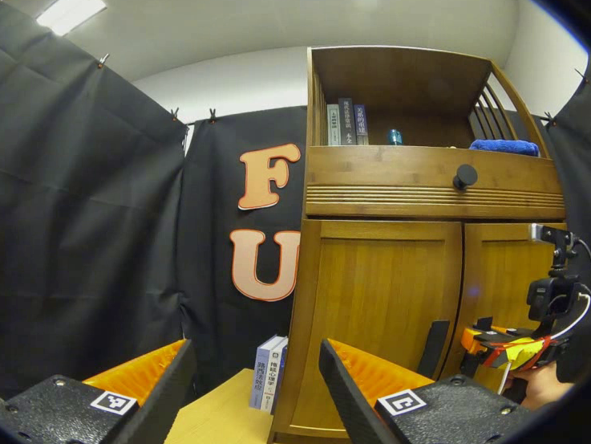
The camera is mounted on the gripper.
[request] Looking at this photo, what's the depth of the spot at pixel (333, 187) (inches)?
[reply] About 16.3 inches
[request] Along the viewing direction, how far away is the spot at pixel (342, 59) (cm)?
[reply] About 60.1 centimetres
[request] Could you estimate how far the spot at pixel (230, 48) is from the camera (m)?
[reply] About 1.773 metres
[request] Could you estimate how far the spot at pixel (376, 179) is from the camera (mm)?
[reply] About 400 millimetres
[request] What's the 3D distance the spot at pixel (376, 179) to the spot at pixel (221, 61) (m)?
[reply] About 2.152 metres
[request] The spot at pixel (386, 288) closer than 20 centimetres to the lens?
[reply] Nope
